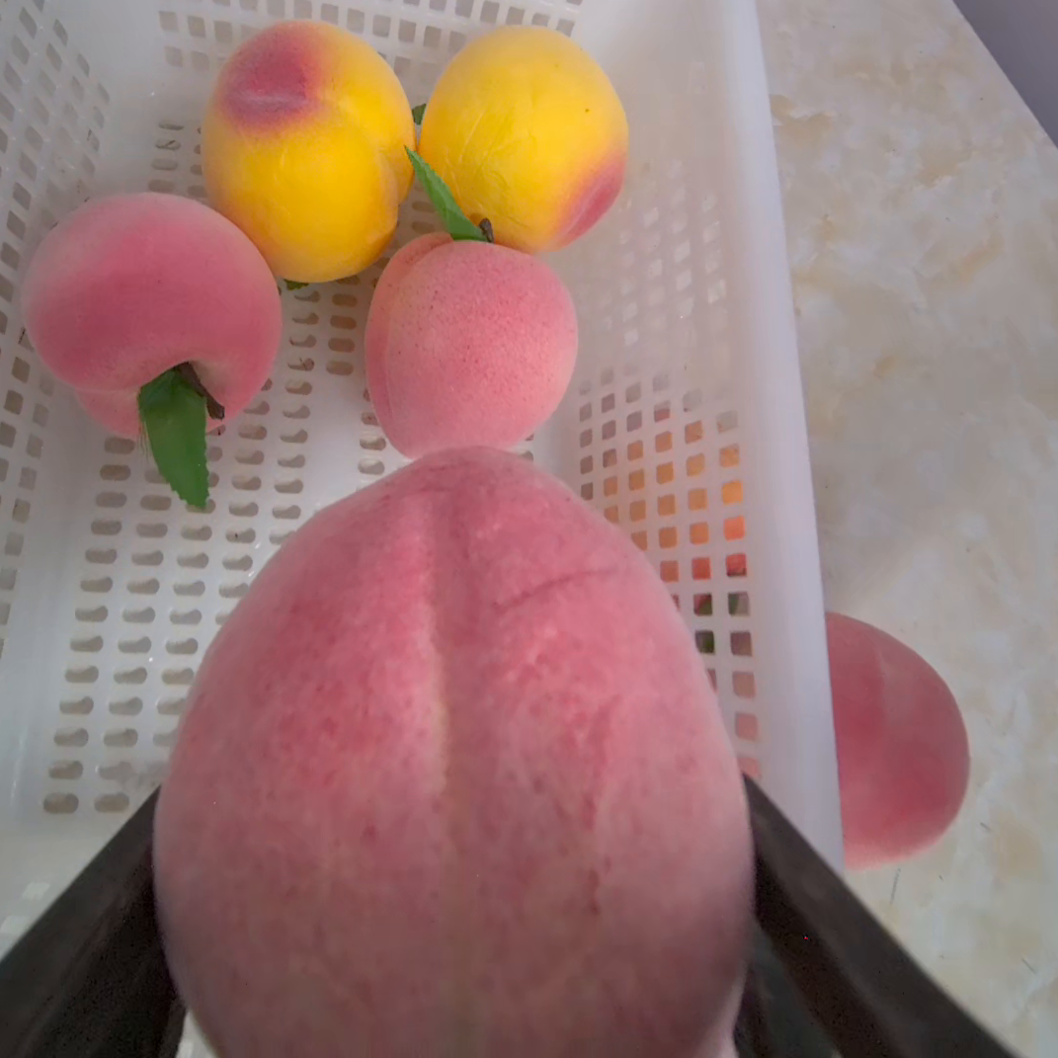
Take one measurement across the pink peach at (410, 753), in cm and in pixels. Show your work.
Actual span: about 6.0 cm
Edges: (173, 753), (732, 753)
Span in the image = 732 - 173 = 559 px
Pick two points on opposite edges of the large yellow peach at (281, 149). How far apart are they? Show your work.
Actual span: about 6.9 cm
Edges: (202, 142), (407, 160)
Span in the image = sqrt((407 - 202)^2 + (160 - 142)^2) = 206 px
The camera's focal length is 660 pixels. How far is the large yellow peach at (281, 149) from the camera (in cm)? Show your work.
Depth = focal length * actual span / span in the image = 660 * 6.9 / 206 = 22.1 cm
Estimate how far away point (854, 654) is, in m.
0.23
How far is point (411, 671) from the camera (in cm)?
6.5
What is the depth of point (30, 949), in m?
0.06
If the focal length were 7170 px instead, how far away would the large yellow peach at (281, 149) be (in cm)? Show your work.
Depth = focal length * actual span / span in the image = 7170 * 6.9 / 206 = 240.2 cm
